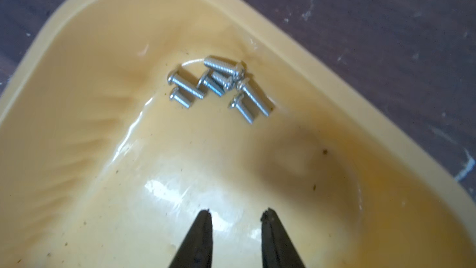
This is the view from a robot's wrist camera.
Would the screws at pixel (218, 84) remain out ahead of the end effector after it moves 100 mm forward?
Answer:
No.
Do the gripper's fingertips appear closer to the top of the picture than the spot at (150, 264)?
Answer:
Yes.
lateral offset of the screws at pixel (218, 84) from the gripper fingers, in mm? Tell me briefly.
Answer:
It comes to 9 mm left.
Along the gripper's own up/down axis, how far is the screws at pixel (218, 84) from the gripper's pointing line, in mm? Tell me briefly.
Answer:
Just 40 mm up.
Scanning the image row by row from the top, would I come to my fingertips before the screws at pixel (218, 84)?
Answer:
No.
